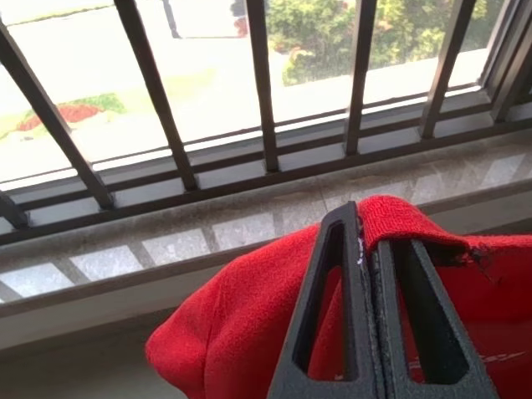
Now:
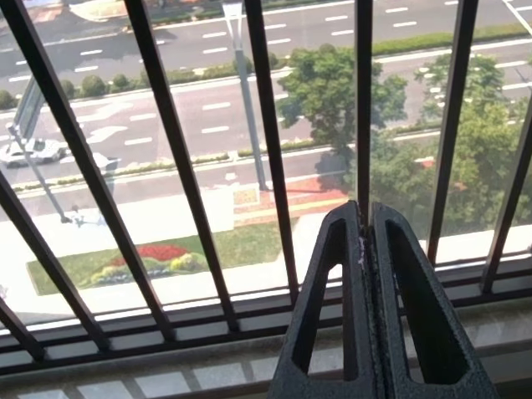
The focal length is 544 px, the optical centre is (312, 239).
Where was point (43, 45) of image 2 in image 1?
out of view
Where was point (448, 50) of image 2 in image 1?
out of view
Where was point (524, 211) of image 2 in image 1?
[476, 26]
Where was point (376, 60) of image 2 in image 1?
out of view
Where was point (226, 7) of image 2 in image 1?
out of view
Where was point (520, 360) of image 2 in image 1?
[464, 215]
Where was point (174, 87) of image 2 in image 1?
out of view
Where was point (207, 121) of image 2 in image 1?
out of view
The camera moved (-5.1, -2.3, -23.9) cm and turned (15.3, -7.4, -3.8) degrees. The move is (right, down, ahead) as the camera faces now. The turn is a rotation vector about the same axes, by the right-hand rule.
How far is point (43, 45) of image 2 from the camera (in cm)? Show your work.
Same point in image 1: out of view, so can't triangulate
Depth ≈ 67.1 cm
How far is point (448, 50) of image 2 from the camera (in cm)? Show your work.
Same point in image 1: out of view, so can't triangulate
Depth ≈ 74.7 cm
